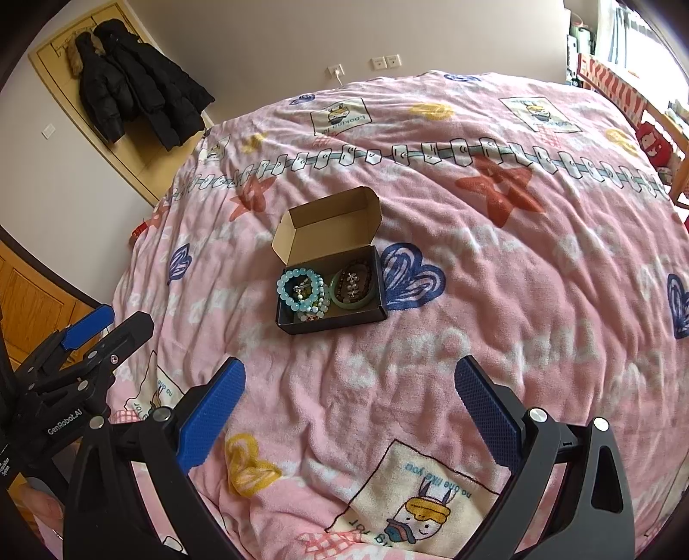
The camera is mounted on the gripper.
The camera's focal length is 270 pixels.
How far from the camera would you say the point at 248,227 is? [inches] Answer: Depth: 21.1 inches.
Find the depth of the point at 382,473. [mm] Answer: It's about 256 millimeters away.
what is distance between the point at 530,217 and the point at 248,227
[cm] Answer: Roughly 53.9 centimeters in a straight line.
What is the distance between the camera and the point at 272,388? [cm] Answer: 34.9 centimeters or so.
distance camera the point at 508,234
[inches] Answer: 13.6 inches or so.
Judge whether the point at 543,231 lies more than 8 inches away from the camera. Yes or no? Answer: Yes.
